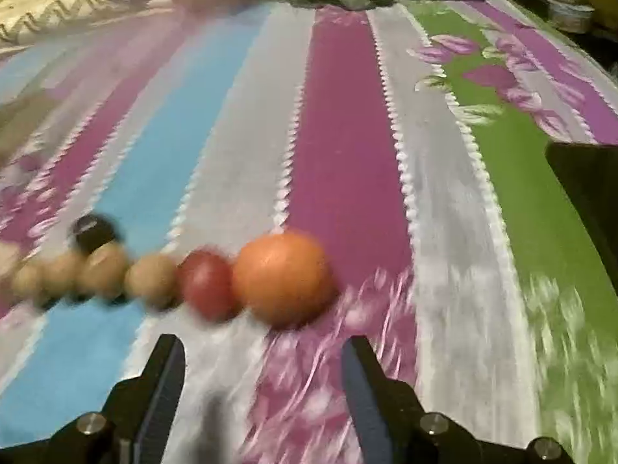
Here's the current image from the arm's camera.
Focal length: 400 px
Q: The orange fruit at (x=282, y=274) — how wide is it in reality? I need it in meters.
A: 0.038 m
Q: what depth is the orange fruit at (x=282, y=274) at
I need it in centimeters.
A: 14.9 cm
